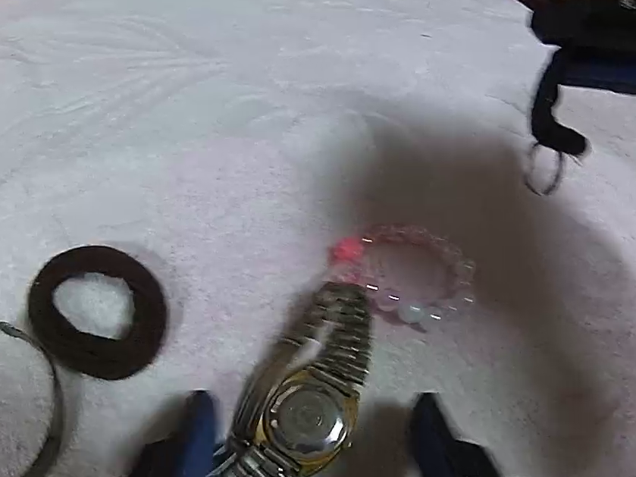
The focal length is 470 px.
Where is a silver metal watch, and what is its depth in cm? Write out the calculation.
Position in the image: (295, 415)
Edges: (243, 393), (349, 440)
Size in pixels = sqrt((349 - 243)^2 + (440 - 393)^2) = 116 px
Real size: about 3.2 cm
Distance from the camera = focal length * real size / size in pixels = 470 * 3.2 / 116 = 13.0 cm
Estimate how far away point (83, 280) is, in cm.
14.4
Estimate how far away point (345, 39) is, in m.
0.273
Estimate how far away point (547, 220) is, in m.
0.192
